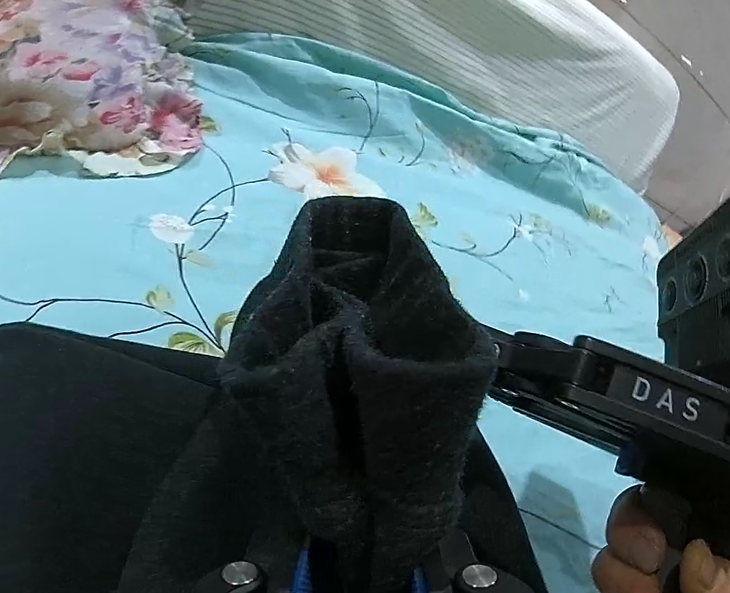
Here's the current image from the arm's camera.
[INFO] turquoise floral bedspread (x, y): <97, 265>
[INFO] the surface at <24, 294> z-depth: 21.2 cm.
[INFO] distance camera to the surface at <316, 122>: 47.0 cm.
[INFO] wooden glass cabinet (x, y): Not in this picture.
